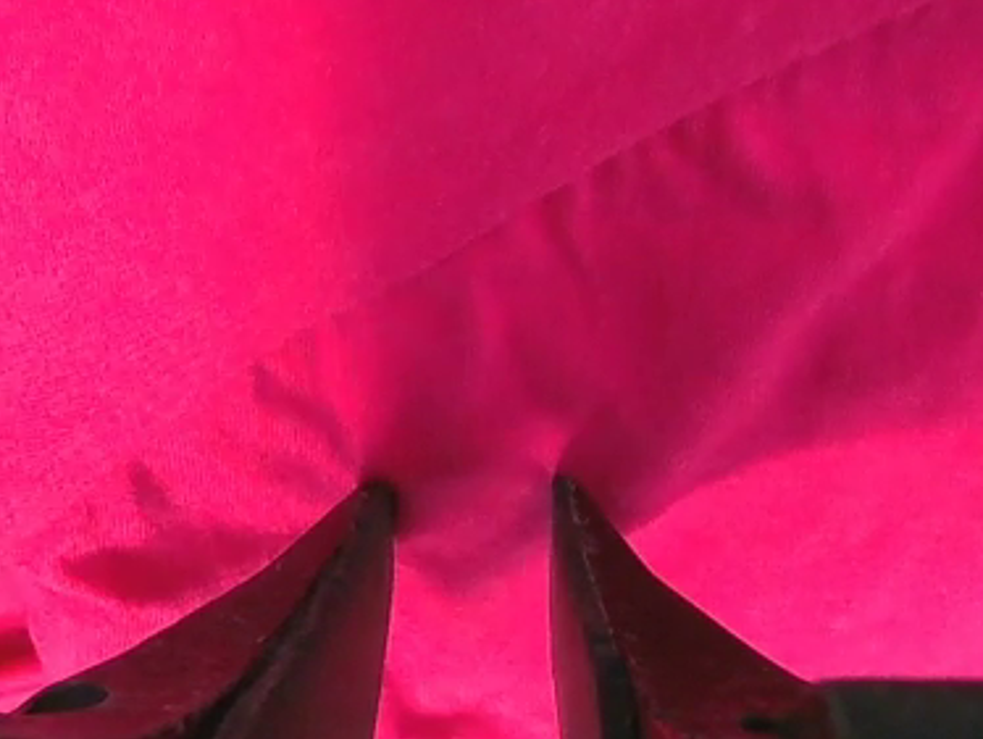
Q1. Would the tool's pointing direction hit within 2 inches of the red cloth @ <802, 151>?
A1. No

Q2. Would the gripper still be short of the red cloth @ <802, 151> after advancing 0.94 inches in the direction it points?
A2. No

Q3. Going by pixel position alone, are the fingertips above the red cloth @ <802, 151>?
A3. No

